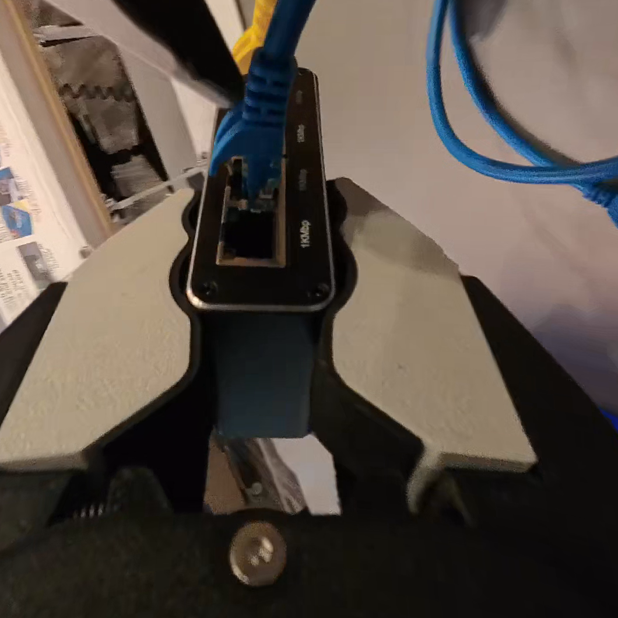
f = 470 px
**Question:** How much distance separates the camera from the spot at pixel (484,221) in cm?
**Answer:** approx. 27.3 cm

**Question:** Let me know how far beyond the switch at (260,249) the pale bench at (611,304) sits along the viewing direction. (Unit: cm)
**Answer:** approx. 15.3 cm

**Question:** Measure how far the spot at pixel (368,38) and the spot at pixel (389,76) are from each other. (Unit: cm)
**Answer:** approx. 2.6 cm

